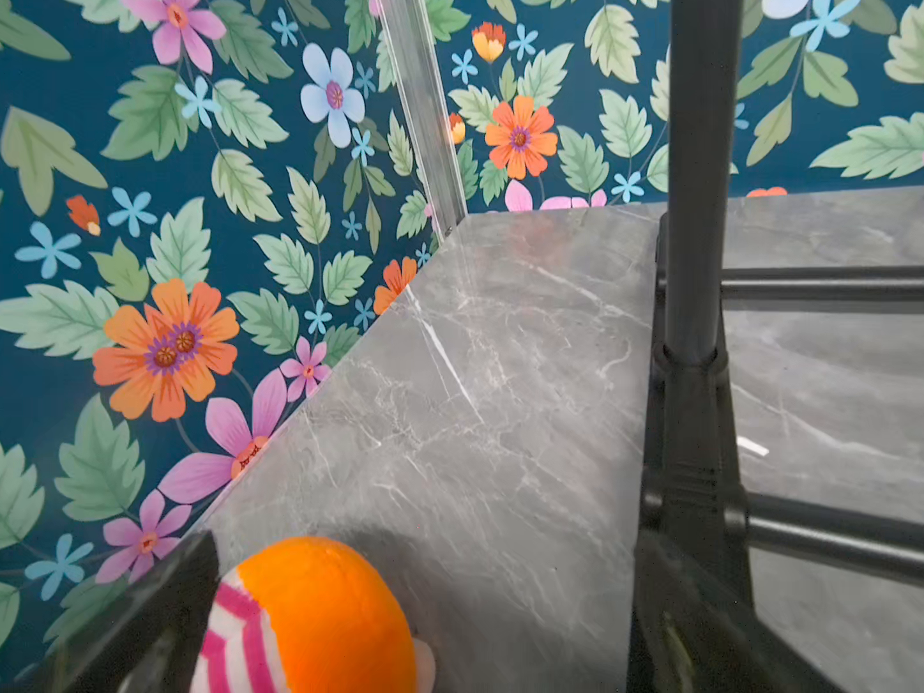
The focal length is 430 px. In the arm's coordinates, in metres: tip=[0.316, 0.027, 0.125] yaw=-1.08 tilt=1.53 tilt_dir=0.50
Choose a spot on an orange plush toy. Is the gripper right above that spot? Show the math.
Orange plush toy: at (318, 616)
Going straight down, the gripper lands: below the image
Error right in the image ≈ -0.053 m
Error up in the image ≈ 0.020 m
Image right, in the arm's axes = (cos(yaw), sin(yaw)) = (cos(-1.08), sin(-1.08)) = (0.471, -0.882)
Image up, in the arm's axes = (-sin(yaw), cos(yaw)) = (0.882, 0.471)
Move = error right × image right + error up × image up = -0.053 × (0.471, -0.882) + 0.020 × (0.882, 0.471) = (-0.007, 0.056) m
Goal = tip + move = (0.316, 0.027) + (-0.007, 0.056) = (0.309, 0.083) m
Length of the move = √((-0.007)² + 0.056²) = 0.056 m
Lined up (within 0.02 m)? 0.056 ≥ 0.02, so no
